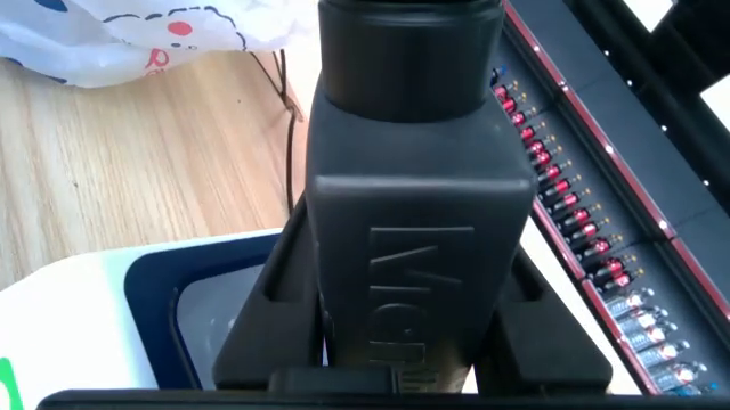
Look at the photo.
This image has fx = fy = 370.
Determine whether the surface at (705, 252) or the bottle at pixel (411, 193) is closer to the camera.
bottle at pixel (411, 193)
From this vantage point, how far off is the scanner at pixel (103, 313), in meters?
0.09
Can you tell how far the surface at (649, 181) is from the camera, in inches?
68
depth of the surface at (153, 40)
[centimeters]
19
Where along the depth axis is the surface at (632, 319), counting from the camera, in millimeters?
1504
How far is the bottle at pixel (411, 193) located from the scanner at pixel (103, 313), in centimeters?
8
